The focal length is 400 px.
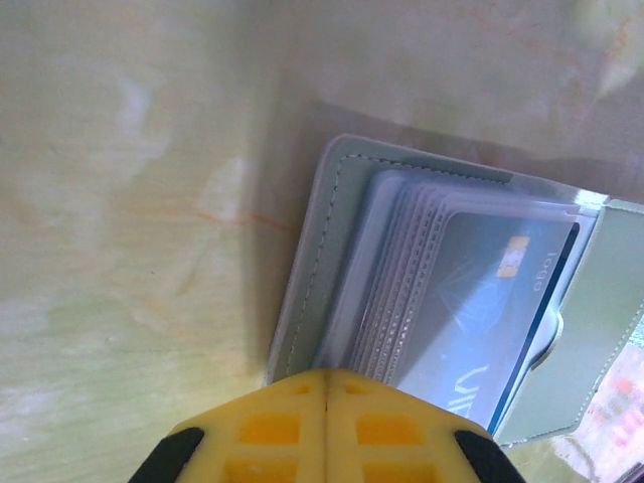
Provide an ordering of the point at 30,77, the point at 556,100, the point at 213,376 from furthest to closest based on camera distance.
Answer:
the point at 556,100 → the point at 213,376 → the point at 30,77

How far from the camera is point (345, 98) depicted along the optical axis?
0.078 metres

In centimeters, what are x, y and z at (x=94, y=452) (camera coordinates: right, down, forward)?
(-4.3, 4.0, 7.4)

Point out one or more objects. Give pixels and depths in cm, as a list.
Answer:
- blue credit card (483, 312): 9.9 cm

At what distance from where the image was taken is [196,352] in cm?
7.9

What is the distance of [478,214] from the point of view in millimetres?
86

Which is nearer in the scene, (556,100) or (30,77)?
(30,77)

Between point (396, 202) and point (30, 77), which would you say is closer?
point (30, 77)

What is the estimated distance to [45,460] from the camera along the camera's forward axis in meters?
0.070

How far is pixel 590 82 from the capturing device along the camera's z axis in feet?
0.395

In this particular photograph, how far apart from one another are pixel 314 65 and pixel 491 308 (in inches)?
2.84

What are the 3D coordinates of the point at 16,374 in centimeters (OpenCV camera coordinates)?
(-4.9, 2.1, 6.3)

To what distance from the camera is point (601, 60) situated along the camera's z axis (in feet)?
0.394

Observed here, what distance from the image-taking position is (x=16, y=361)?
62 mm

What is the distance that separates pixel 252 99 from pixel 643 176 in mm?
175

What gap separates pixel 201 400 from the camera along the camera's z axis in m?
0.083

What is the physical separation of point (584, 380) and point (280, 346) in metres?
0.140

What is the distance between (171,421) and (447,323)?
0.065 m
